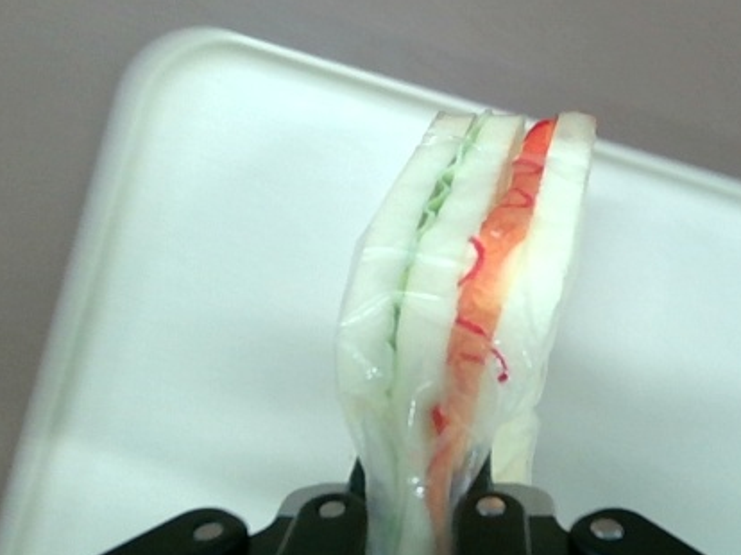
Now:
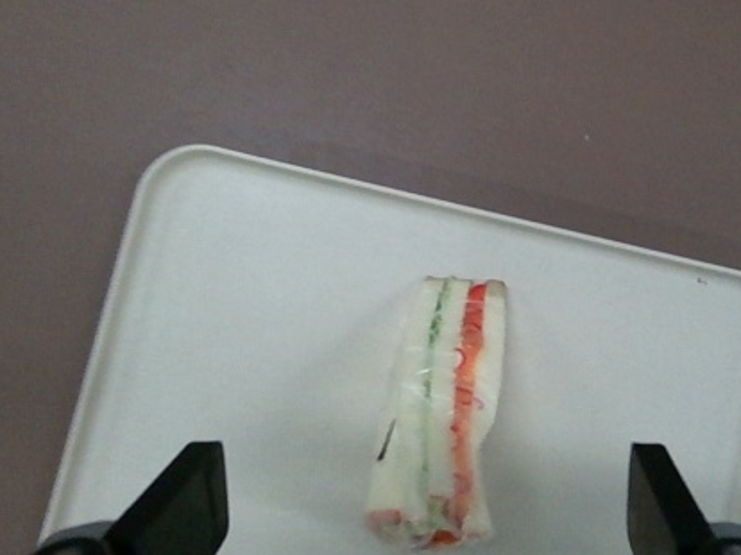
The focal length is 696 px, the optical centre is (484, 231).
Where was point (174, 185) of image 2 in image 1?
[180, 87]
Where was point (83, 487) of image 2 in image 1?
[47, 502]
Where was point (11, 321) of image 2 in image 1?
out of view
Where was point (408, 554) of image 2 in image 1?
out of view
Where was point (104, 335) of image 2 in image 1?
[78, 295]
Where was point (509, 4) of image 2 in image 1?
out of view
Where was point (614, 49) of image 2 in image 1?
out of view
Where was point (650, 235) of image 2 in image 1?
out of view
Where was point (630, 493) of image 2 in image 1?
on the gripper
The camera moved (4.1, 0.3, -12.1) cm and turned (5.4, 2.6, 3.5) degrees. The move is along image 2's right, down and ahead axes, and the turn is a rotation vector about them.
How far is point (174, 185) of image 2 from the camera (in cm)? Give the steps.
In image 1: (180, 87)
Lens distortion: small
Without the rotation = (180, 87) rotated by (-5.4, -2.6, -3.5) degrees = (140, 172)
Disparity in x = 140 - 174 = -34 px
Pixels from centre = 140 - 484 = -344 px
Depth = (focal length · move right - pixels from centre · move ahead) / disparity = (696 · 4.1 - (-344) · (-12.1)) / (-34) = (2853.6 - 4162.4) / (-34) = -1308.8 / (-34) = 38.5 cm
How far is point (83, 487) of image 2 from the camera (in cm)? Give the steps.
In image 1: (47, 502)
Lens distortion: small
Without the rotation = (47, 502) rotated by (-5.4, -2.6, -3.5) degrees = (1, 620)
Disparity in y = 620 - 487 = 133 px
Pixels from centre = 620 - 231 = 389 px
Depth = (focal length · move down - pixels from centre · move ahead) / disparity = (696 · 0.3 - 389 · (-12.1)) / 133 = (208.8 - (-4706.9)) / 133 = 4915.7 / 133 = 37.0 cm
